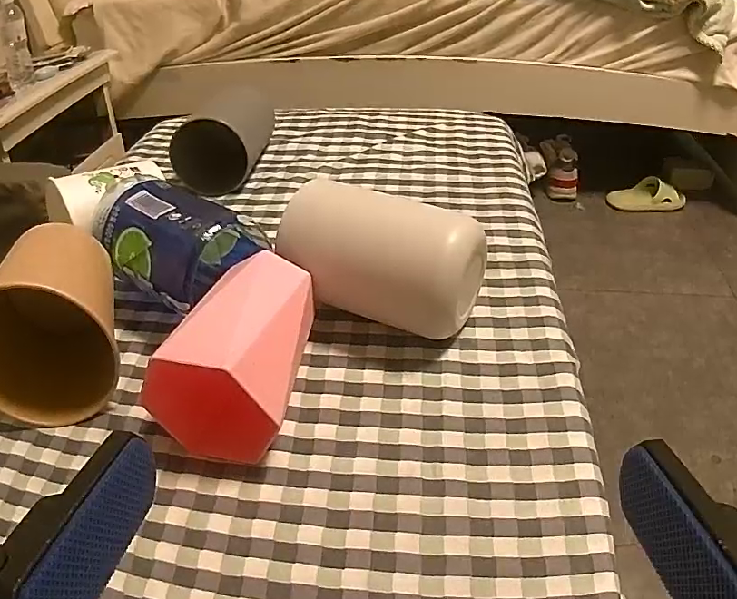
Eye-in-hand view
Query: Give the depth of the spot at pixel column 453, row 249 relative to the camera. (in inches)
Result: 10.6 inches
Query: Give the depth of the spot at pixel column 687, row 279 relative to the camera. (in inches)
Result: 45.3 inches
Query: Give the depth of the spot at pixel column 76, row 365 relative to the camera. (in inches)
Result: 11.2 inches
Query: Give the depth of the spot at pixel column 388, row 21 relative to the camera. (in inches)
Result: 46.3 inches
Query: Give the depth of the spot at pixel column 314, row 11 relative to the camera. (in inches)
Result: 46.8 inches
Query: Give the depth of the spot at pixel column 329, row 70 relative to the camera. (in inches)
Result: 48.7 inches
